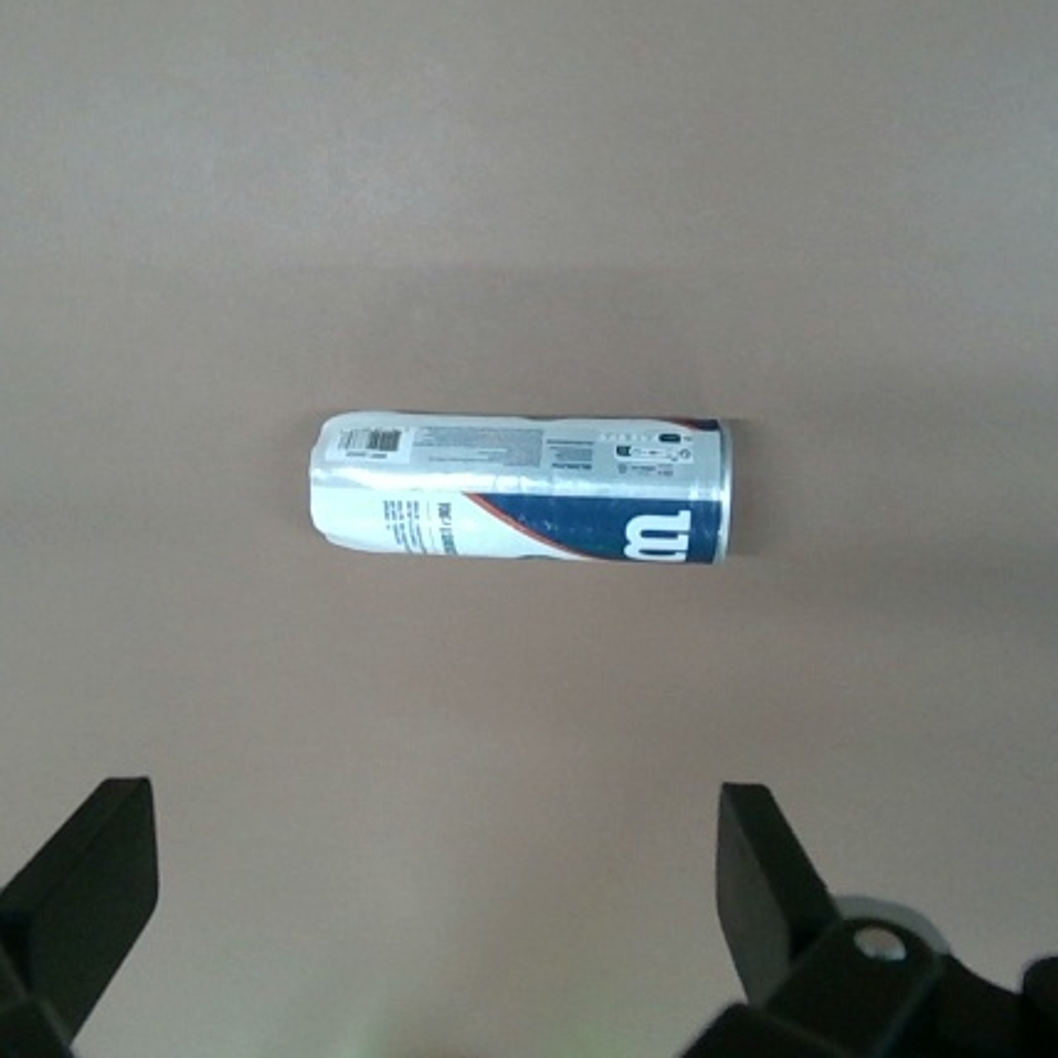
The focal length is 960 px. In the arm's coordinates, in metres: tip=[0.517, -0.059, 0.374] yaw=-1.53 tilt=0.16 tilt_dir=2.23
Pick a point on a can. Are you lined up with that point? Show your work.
Can: pixel (568, 489)
Spot straight below the gripper: (557, 491)
Gap right in the image ~ 0.005 m
Gap up in the image ~ 0.001 m
Image right, in the arm's axes = (cos(yaw), sin(yaw)) = (cos(-1.53), sin(-1.53)) = (0.041, -0.999)
Image up, in the arm's axes = (-sin(yaw), cos(yaw)) = (0.999, 0.041)
Move = gap right * image right + gap up * image up = 0.005 * (0.041, -0.999) + 0.001 * (0.999, 0.041) = (0.001, -0.005) m
New position = tip + move = (0.517, -0.059) + (0.001, -0.005) = (0.518, -0.064) m
Distance to move = sqrt(0.001**2 + (-0.005)**2) = 0.005 m
Lined up (within 0.02 m)? 0.005 < 0.02, so yes
